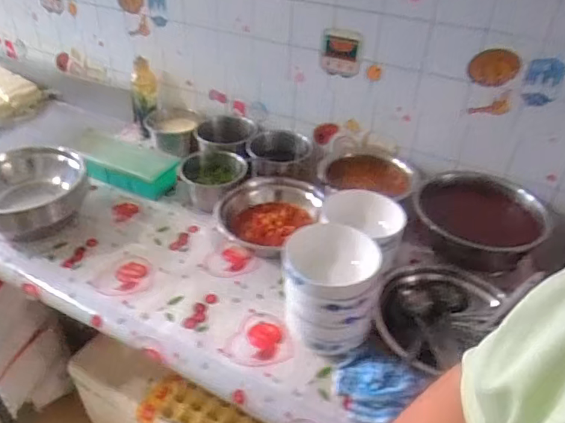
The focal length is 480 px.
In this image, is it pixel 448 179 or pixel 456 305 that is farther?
pixel 448 179

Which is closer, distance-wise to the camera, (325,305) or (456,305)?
(325,305)

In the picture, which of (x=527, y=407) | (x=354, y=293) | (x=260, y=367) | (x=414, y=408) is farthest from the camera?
(x=260, y=367)

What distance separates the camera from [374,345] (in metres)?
0.798

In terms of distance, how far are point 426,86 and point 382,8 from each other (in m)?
0.164

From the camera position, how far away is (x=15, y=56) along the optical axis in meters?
1.541

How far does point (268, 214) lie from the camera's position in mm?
1040

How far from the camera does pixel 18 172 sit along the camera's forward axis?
1032 millimetres

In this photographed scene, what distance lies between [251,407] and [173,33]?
2.918 feet

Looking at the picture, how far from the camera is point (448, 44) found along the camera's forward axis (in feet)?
2.715

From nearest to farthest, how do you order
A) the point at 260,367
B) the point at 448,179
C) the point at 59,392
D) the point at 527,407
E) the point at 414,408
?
the point at 527,407 < the point at 414,408 < the point at 260,367 < the point at 448,179 < the point at 59,392

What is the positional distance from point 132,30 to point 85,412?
1.119 m

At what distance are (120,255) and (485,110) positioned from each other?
30.33 inches

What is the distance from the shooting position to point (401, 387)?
2.379 feet

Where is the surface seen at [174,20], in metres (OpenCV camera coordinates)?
(-0.255, -0.454, 1.126)

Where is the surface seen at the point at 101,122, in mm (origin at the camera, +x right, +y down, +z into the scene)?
(-574, -281, 1499)

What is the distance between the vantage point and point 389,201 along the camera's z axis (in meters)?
0.927

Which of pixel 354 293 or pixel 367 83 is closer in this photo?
pixel 354 293

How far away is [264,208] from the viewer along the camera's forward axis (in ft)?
3.459

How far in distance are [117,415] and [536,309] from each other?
1276 mm

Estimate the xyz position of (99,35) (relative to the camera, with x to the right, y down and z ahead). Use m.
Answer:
(-0.501, -0.482, 1.296)

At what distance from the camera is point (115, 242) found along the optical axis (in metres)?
1.012

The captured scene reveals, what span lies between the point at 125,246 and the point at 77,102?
698 mm
